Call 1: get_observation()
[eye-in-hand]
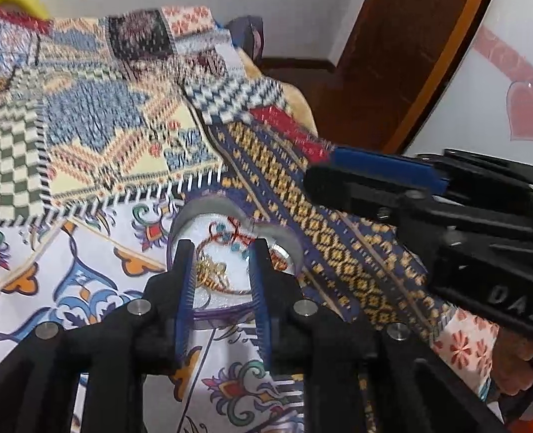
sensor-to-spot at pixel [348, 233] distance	29 cm.
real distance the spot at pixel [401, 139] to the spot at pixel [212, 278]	120 cm.
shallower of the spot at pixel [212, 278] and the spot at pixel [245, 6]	The spot at pixel [212, 278].
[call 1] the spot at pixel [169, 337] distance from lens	7 cm.
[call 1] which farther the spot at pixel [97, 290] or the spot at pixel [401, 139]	The spot at pixel [401, 139].
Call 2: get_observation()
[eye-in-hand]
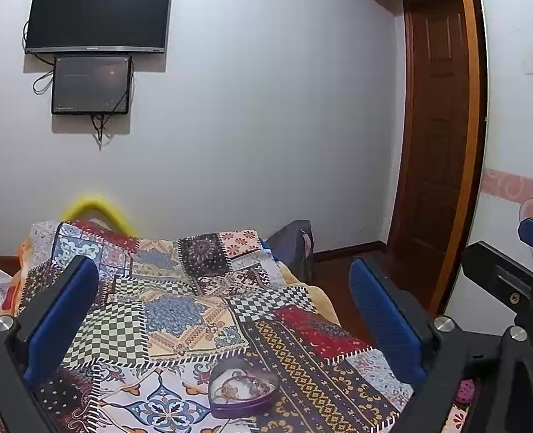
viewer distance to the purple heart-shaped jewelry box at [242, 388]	39 cm.
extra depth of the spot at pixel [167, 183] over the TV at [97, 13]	50 cm.
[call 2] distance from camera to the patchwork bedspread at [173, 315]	54 cm.
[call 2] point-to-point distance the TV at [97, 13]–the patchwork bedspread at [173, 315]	141 cm.
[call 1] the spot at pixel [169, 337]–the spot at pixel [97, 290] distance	16 cm.
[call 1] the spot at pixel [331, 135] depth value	162 cm.
